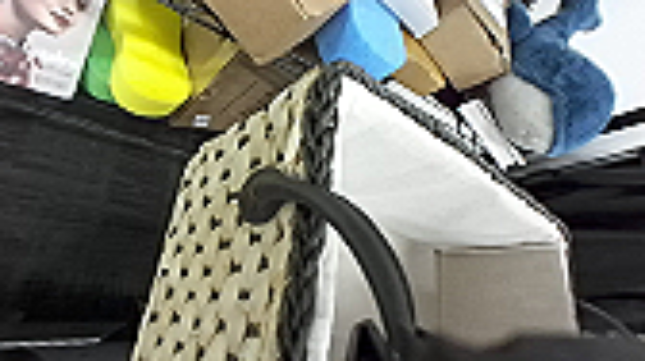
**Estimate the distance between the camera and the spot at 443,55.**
Approx. 501 mm.

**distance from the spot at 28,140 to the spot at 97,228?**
Approx. 223 mm.

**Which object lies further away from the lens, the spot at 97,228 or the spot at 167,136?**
The spot at 167,136.

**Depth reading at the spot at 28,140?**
Approx. 700 mm.

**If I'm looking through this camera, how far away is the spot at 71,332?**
Approx. 681 mm.

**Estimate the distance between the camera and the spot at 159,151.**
Approx. 871 mm.

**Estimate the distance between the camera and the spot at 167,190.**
Approx. 864 mm.

